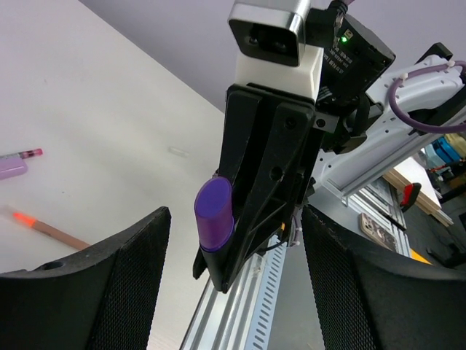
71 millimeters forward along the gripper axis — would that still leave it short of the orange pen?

yes

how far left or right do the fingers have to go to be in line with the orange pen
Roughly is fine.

left: 265 millimeters

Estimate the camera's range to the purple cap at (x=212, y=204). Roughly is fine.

approx. 133 millimeters

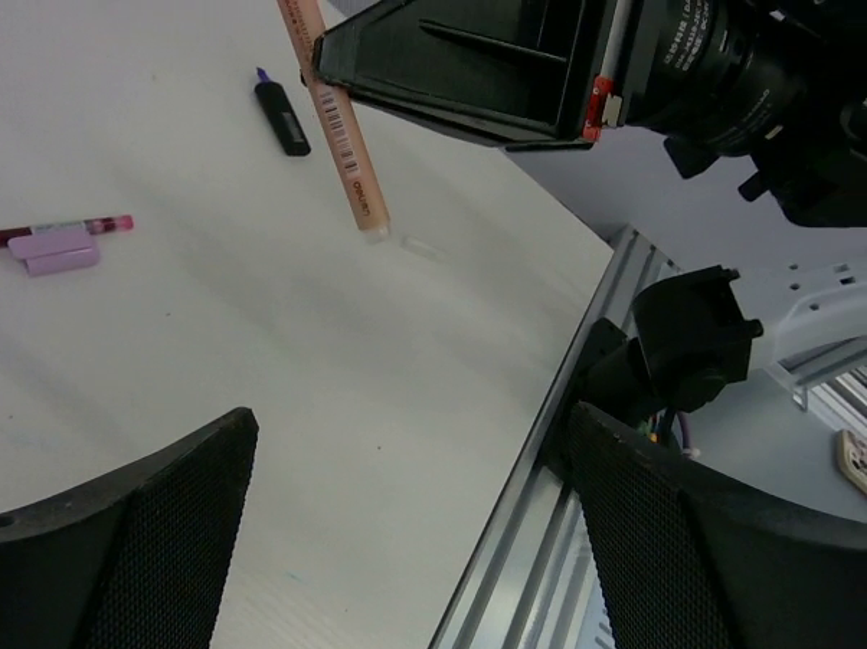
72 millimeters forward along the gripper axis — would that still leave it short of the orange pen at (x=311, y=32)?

yes

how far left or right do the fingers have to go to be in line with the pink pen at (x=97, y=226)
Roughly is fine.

left: 200 millimeters

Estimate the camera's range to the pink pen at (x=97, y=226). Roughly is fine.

approx. 357 millimeters

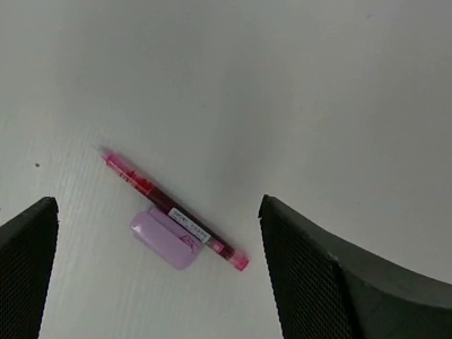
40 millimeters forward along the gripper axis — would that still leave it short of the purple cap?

yes

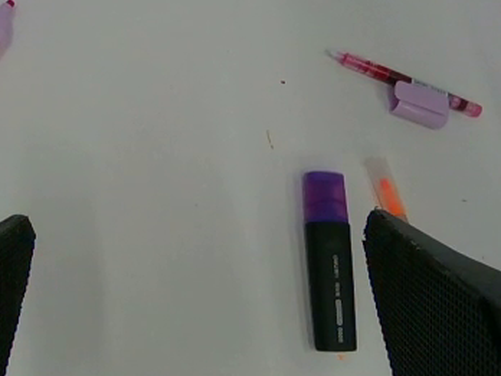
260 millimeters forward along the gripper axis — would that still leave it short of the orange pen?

no

